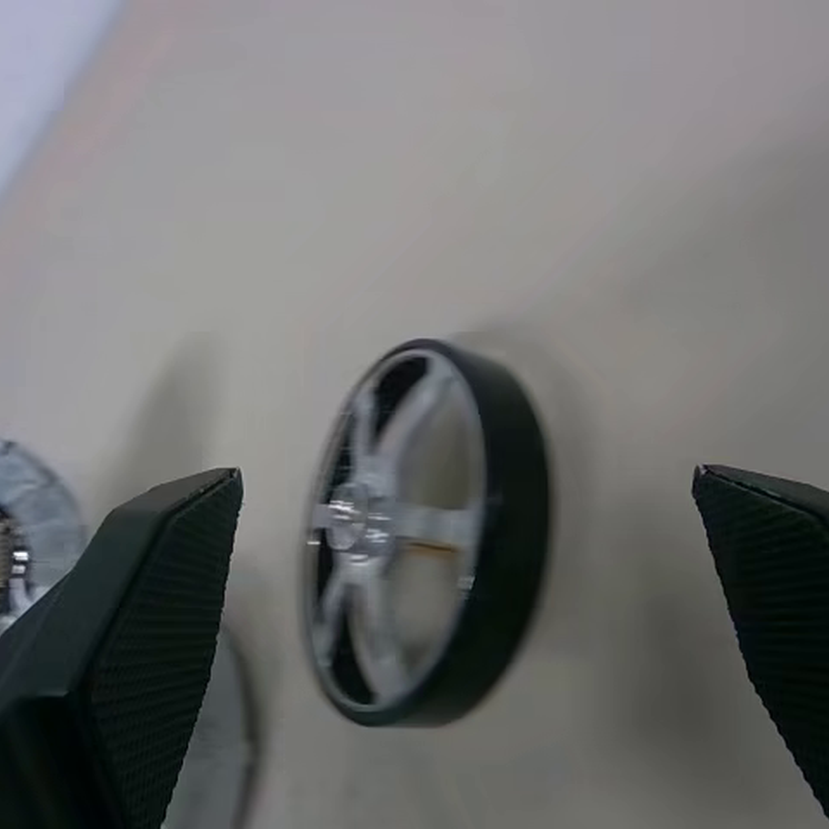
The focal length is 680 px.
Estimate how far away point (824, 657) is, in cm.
7.2
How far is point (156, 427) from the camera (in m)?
0.291
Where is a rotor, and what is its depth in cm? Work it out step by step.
Pixel: (423, 527)
Opposite edges: (418, 725), (437, 340)
Span in pixels = √((437 - 418)² + (725 - 340)²) = 385 px
Actual span ≈ 7.9 cm
Distance = focal length · actual span / span in pixels = 680 · 7.9 / 385 = 14.0 cm
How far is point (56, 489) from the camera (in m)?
0.221
